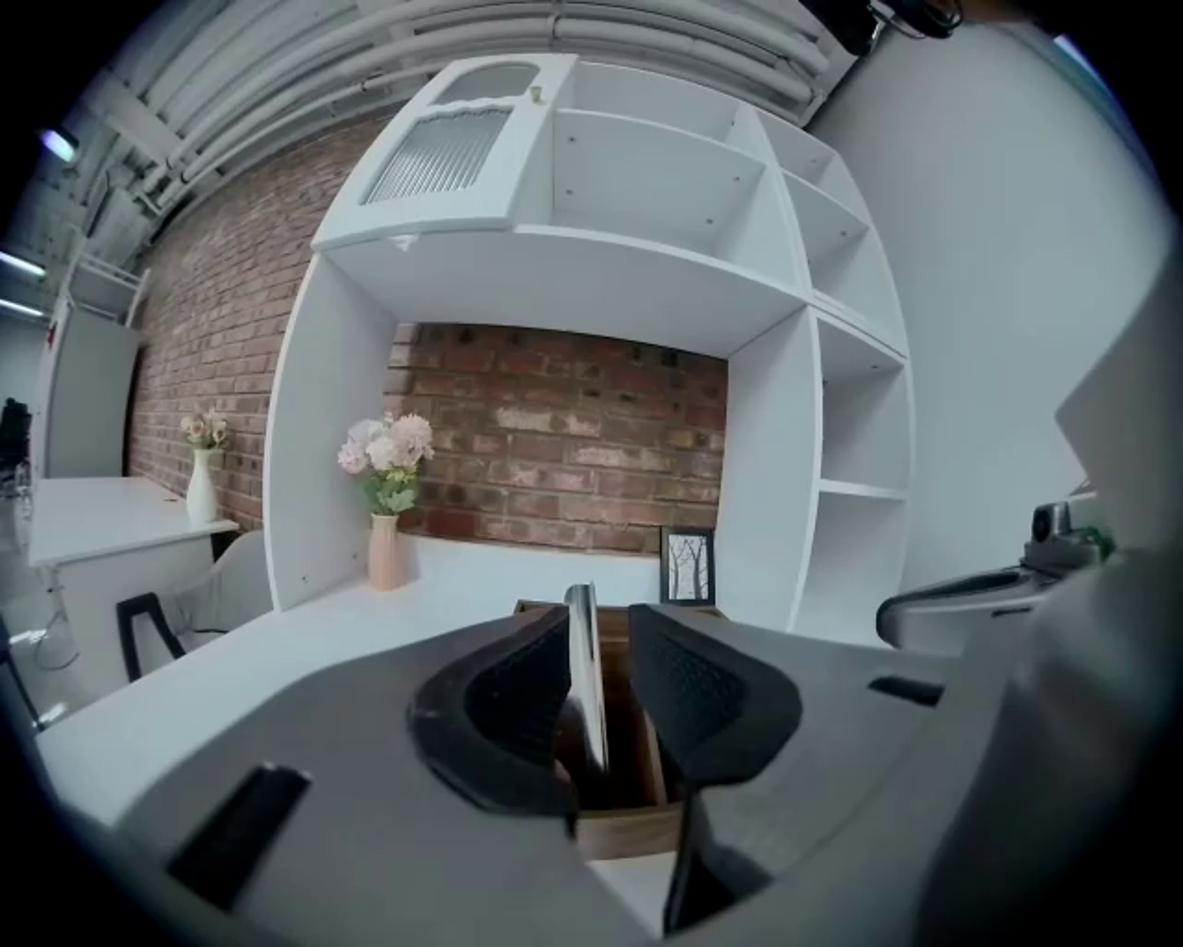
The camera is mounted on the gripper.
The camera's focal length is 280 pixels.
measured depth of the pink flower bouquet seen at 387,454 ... 32.3 cm.
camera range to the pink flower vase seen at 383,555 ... 39.8 cm.
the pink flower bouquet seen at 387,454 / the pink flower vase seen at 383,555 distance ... 19.9 cm.
